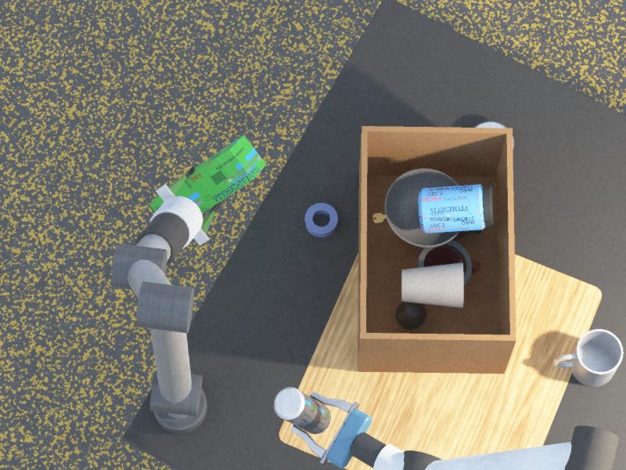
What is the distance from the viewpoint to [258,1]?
460.9 cm

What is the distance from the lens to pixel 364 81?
3633 mm

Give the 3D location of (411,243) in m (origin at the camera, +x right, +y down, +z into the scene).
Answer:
(0.171, 0.014, 3.365)

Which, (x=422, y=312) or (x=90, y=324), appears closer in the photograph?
(x=422, y=312)

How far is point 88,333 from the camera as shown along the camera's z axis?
14.277 feet

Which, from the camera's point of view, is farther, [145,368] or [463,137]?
[145,368]

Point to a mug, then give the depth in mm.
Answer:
(594, 358), 3458 mm

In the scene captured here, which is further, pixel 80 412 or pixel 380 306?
pixel 80 412

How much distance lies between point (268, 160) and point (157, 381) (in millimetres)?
1262

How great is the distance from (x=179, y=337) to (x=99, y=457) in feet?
4.151

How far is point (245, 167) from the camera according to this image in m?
3.337

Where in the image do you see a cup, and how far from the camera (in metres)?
(433, 285), 3.300 metres

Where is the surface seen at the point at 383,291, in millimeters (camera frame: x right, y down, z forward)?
(126, 100, 3499)

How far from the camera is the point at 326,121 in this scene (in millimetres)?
3607

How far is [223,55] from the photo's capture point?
4.566m

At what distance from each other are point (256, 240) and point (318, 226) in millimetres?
115

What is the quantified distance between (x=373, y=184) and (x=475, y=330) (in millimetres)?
329

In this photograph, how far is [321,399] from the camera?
3.172 meters

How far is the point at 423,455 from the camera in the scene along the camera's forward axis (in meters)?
3.062
